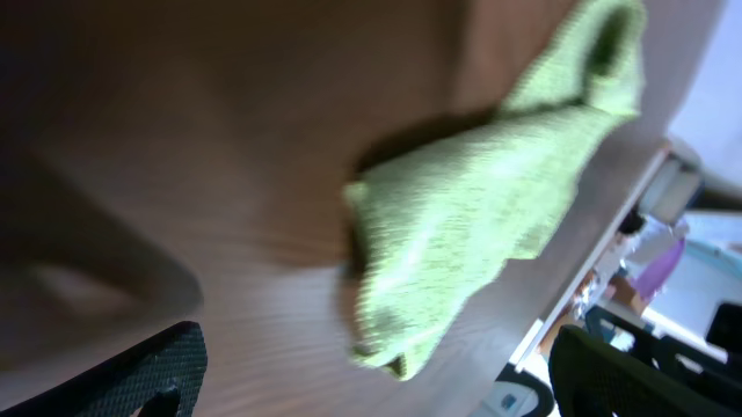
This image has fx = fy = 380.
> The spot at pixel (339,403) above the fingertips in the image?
no
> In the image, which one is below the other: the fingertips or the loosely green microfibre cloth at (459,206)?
the fingertips
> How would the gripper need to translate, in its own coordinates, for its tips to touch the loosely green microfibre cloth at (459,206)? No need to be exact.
3 cm right, 1 cm up and 6 cm forward
